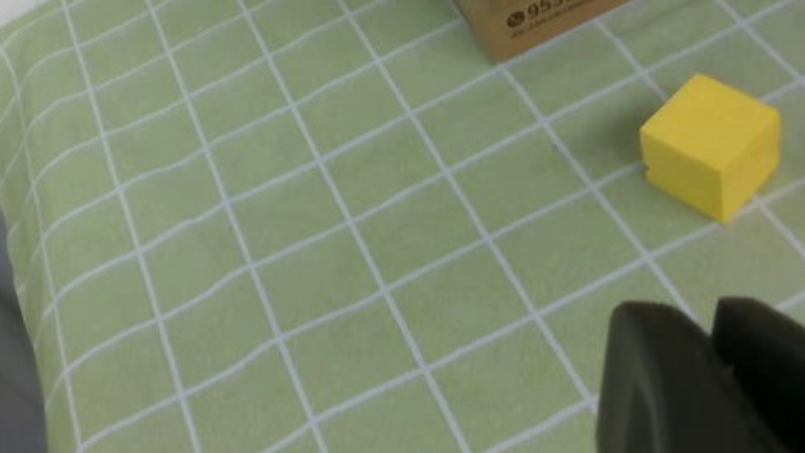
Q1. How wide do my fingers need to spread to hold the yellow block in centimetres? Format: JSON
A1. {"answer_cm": 5}

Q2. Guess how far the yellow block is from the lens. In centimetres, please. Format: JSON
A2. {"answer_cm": 38}

